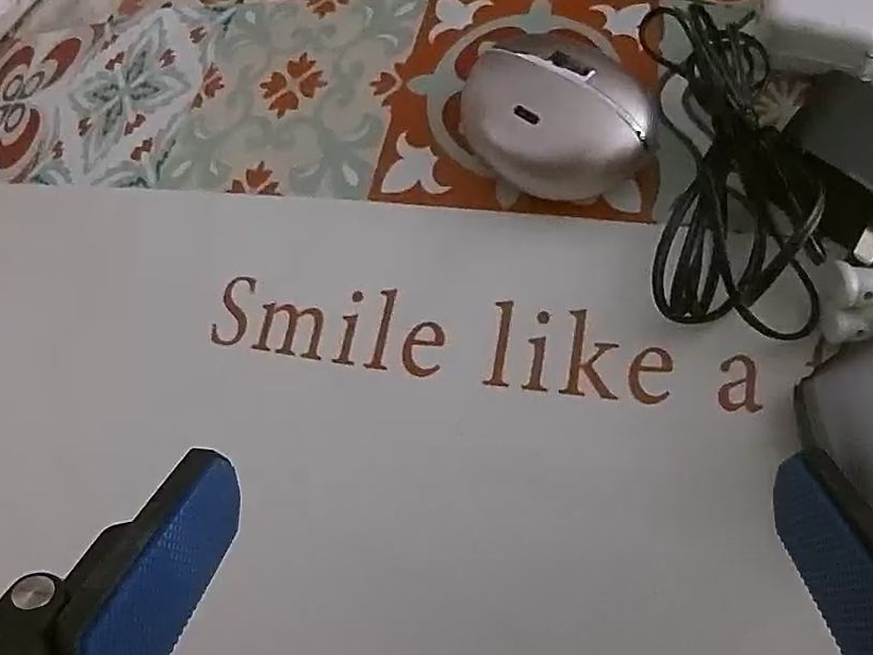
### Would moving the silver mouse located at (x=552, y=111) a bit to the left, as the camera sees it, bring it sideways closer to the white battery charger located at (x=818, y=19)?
no

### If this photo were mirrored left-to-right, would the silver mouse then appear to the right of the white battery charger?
yes

